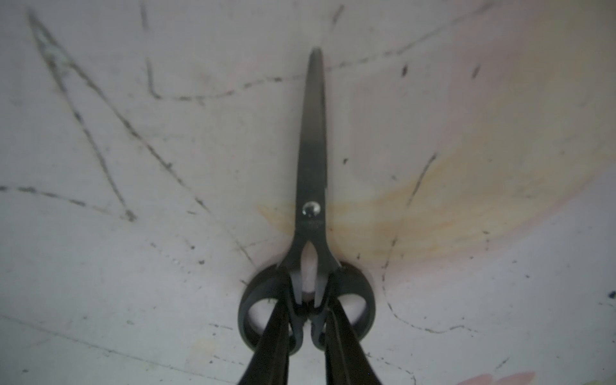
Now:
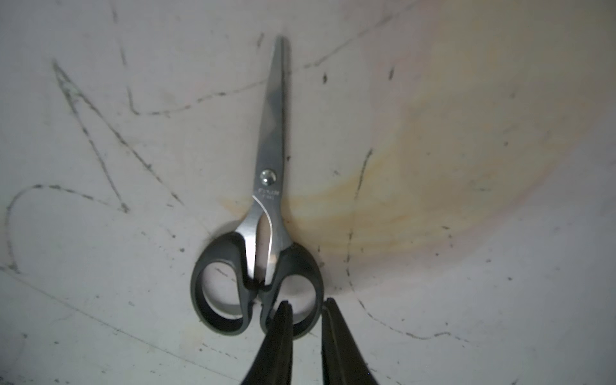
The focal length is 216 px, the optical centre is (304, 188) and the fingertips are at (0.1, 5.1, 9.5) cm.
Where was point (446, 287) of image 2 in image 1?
[471, 286]
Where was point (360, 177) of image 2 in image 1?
[417, 183]
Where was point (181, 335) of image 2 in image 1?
[189, 349]
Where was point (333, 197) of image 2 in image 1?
[385, 203]
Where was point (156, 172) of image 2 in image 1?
[178, 173]
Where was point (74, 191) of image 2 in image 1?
[58, 195]
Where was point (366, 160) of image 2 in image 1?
[427, 165]
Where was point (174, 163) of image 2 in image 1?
[203, 162]
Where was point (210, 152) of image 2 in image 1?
[252, 151]
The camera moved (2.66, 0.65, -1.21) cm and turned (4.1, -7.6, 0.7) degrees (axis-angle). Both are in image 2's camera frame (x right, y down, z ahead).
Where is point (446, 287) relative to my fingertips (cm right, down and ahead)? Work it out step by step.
Match in image 1: (471, 286)
Lens distortion: small
Corrected for the turn = (471, 286) rotated by (-4.1, 7.6, -0.7) degrees = (532, 317)
Parallax in x = 532 - 446 = 86 px
Pixels from centre = 532 - 304 = 228 px
Depth = (focal length * move right - pixels from centre * move ahead) / parallax = (216 * 2.66 - 228 * (-1.21)) / 86 = (574.56 - (-275.88)) / 86 = 850.44 / 86 = 9.9 cm
Right of the camera ≈ 6.5 cm
Down from the camera ≈ 4.2 cm
From the fingertips = (right, down, depth) - fingertips = (6.5, 4.2, 9.9) - (0.1, 5.1, 9.5) = (6.4, -0.9, 0.4) cm
Is that point where the fingertips would close? no
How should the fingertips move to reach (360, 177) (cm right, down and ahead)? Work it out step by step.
Match in image 1: (417, 183)
Lens distortion: small
Corrected for the turn = (417, 183) rotated by (-4.1, 7.6, -0.7) degrees = (457, 197)
Parallax in x = 457 - 360 = 97 px
Pixels from centre = 457 - 304 = 153 px
Depth = (focal length * move right - pixels from centre * move ahead) / parallax = (216 * 2.66 - 153 * (-1.21)) / 97 = (574.56 - (-185.13)) / 97 = 759.69 / 97 = 7.8 cm
Right of the camera = (x - centre x) * depth / focal length = (360 - 304) * 7.8 / 216 = 2.0 cm
Down from the camera = (y - centre y) * depth / focal length = (177 - 188) * 7.8 / 216 = -0.4 cm
From the fingertips = (right, down, depth) - fingertips = (2.0, -0.4, 7.8) - (0.1, 5.1, 9.5) = (1.9, -5.5, -1.7) cm
Is that point where the fingertips would close? no
